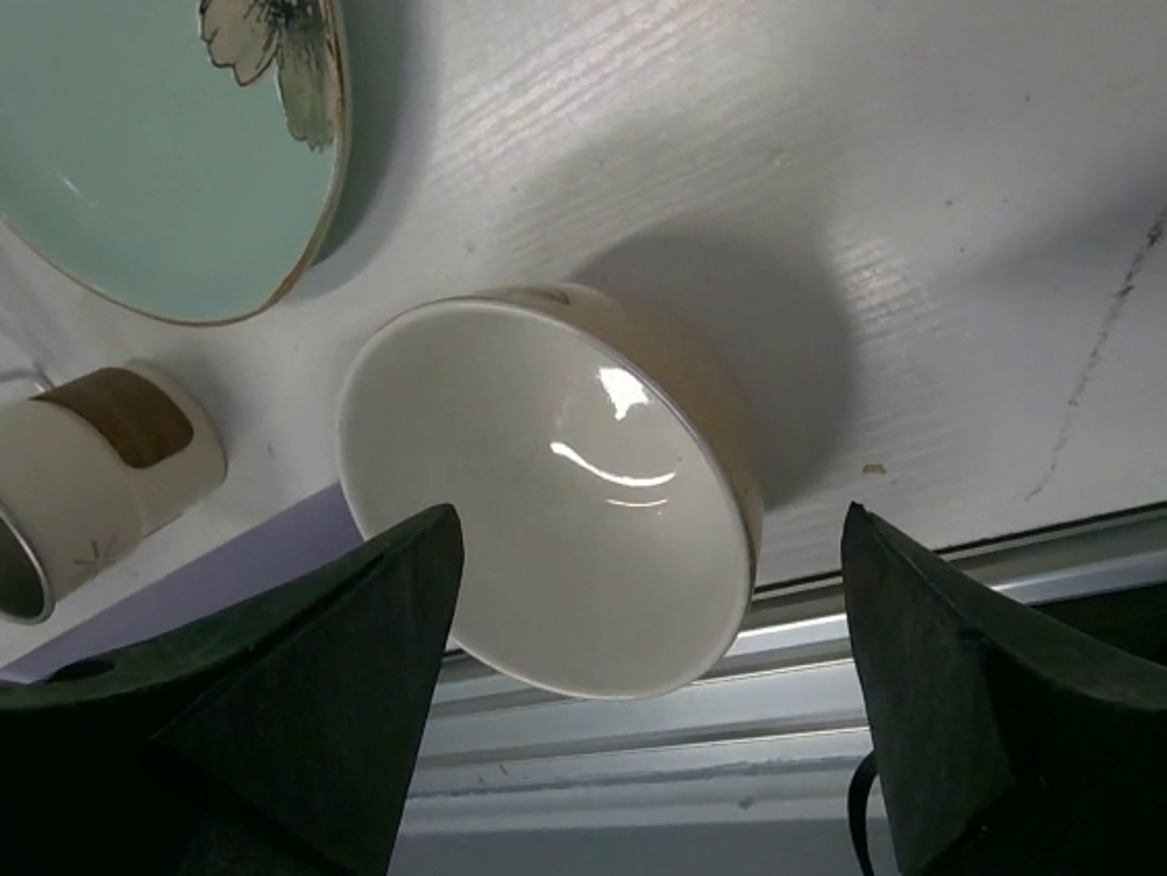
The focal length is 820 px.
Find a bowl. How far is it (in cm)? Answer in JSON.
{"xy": [585, 434], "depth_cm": 26.5}
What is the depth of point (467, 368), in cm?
23.5
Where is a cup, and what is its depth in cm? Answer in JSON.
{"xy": [112, 453], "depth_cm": 29.9}
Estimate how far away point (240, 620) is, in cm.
9.3
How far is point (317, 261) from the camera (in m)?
0.272
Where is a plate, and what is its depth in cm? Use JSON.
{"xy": [176, 91], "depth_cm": 25.1}
